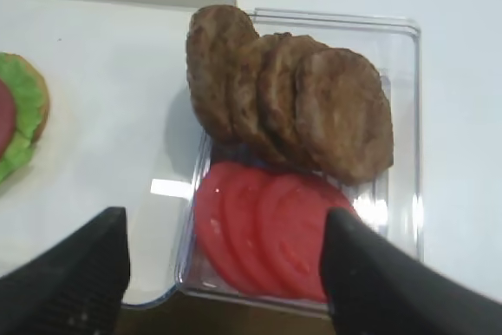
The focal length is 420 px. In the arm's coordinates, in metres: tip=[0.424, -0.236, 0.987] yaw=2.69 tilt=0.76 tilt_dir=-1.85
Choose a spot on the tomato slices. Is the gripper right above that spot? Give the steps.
Tomato slices: pixel (272, 229)
Spot straight below the gripper: (257, 275)
Error right in the picture ≈ 0.009 m
Error up in the picture ≈ 0.025 m
Picture right, in the arm's axes = (cos(yaw), sin(yaw)) = (cos(2.69), sin(2.69)) = (-0.900, 0.436)
Picture up, in the arm's axes = (-sin(yaw), cos(yaw)) = (-0.436, -0.900)
Move = error right × picture right + error up × picture up = 0.009 × (-0.900, 0.436) + 0.025 × (-0.436, -0.900) = (-0.019, -0.019) m
Goal = tip + move = (0.424, -0.236) + (-0.019, -0.019) = (0.405, -0.255) m
Distance to move = √((-0.019)² + (-0.019)²) = 0.027 m
Lined up (within 0.02 m)? 0.027 ≥ 0.02, so no
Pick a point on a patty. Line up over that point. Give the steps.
Patty: pixel (344, 114)
Spot straight below the gripper: (257, 275)
Error right in the picture ≈ 0.057 m
Error up in the picture ≈ 0.099 m
Picture right, in the arm's axes = (cos(yaw), sin(yaw)) = (cos(2.69), sin(2.69)) = (-0.900, 0.436)
Picture up, in the arm's axes = (-sin(yaw), cos(yaw)) = (-0.436, -0.900)
Move = error right × picture right + error up × picture up = 0.057 × (-0.900, 0.436) + 0.099 × (-0.436, -0.900) = (-0.094, -0.064) m
Goal = tip + move = (0.424, -0.236) + (-0.094, -0.064) = (0.330, -0.300) m
Distance to move = √((-0.094)² + (-0.064)²) = 0.114 m
Lined up already (within 0.02 m)? 0.114 ≥ 0.02, so no
